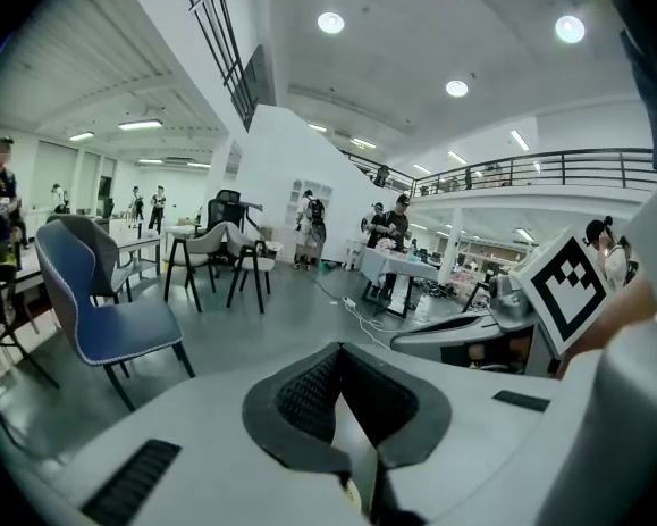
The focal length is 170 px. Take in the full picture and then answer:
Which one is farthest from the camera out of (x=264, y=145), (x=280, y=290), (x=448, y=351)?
(x=264, y=145)

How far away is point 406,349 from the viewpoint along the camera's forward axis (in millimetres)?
148

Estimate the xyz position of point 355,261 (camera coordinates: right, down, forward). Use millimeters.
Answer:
(752, -31, 4678)

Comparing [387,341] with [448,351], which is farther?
[387,341]

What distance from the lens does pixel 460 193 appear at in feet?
13.399

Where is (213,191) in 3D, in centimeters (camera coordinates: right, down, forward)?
(-237.7, -144.5, 302.5)

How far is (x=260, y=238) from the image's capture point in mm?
3249

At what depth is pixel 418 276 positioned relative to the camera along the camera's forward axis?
1.911 metres

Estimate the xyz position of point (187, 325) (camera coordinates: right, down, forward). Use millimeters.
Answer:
(-1169, 522, 1170)

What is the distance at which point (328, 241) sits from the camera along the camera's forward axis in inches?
182.36

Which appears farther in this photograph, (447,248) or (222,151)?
(447,248)

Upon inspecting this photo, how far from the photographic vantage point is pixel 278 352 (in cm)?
119.4

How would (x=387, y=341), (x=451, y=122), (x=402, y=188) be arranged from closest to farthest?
(x=387, y=341), (x=451, y=122), (x=402, y=188)

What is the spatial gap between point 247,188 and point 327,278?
2.983m

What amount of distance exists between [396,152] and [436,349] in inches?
412.80

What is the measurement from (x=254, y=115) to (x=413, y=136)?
673.6 cm

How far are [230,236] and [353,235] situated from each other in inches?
147.82

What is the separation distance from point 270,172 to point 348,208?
226.6cm

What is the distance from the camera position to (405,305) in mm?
2211

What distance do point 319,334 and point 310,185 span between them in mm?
3688

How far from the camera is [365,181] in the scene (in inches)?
179.50

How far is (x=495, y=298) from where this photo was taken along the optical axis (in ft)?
0.413

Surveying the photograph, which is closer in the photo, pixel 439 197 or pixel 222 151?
pixel 222 151
